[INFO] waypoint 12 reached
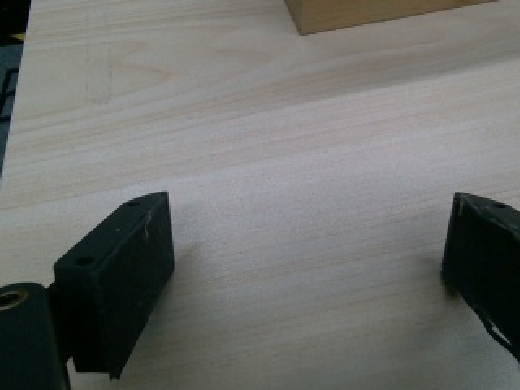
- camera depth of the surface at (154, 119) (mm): 131
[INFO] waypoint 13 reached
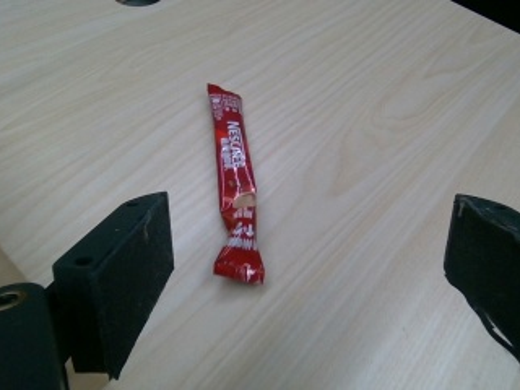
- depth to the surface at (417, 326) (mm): 185
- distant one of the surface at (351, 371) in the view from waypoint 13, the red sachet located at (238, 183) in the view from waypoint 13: red sachet located at (238, 183) in the view from waypoint 13
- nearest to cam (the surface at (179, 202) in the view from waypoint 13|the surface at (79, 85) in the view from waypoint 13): surface at (179, 202) in the view from waypoint 13
